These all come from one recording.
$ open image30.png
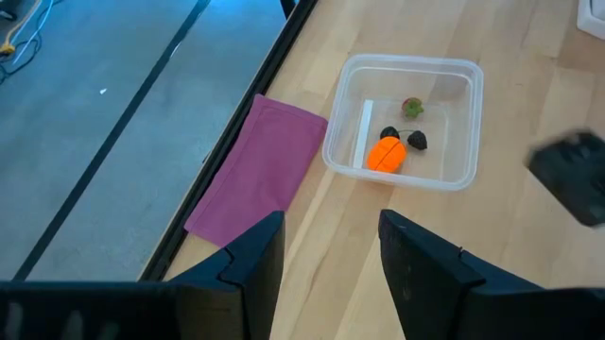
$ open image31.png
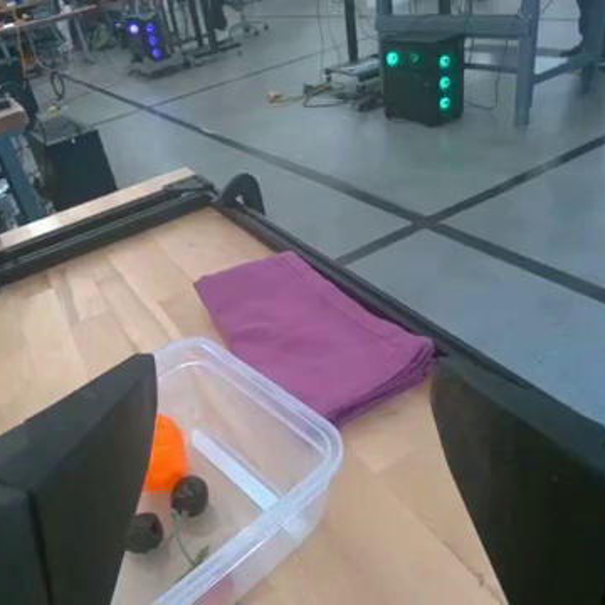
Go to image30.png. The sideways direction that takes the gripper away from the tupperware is left.
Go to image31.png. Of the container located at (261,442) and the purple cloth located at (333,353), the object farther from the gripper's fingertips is the purple cloth.
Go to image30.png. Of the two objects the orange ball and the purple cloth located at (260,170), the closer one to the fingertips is the orange ball.
